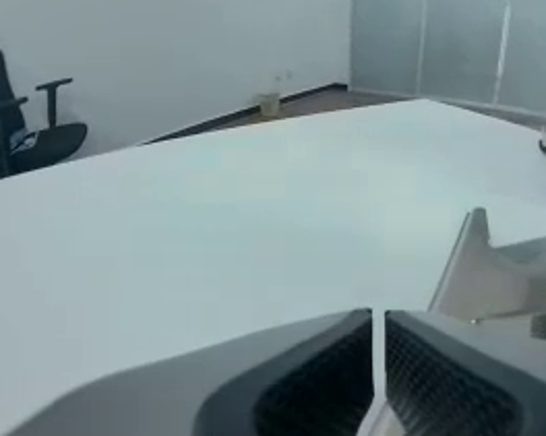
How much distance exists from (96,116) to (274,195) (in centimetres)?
248.2

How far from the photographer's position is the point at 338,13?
12.851 ft

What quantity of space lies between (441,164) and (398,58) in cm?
436.1

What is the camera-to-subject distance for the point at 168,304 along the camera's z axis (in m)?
0.20

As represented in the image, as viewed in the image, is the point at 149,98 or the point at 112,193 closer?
the point at 112,193

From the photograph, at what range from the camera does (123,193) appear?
33.7 cm

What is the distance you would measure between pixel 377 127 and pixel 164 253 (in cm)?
34.6

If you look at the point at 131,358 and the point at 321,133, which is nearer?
the point at 131,358

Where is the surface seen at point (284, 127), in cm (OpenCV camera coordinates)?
(1.3, -13.8, 47.2)

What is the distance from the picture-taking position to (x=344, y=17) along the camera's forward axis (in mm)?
4049

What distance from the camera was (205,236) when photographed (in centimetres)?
25.9

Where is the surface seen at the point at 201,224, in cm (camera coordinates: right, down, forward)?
(-5.9, 0.6, 27.4)

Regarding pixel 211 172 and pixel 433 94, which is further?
pixel 433 94

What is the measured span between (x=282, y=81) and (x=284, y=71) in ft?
0.44

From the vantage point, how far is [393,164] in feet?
1.07

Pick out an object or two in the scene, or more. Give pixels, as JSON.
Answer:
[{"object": "metal clip", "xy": [511, 273]}]

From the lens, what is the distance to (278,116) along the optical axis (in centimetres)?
334.7

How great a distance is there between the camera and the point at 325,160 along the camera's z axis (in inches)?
13.99
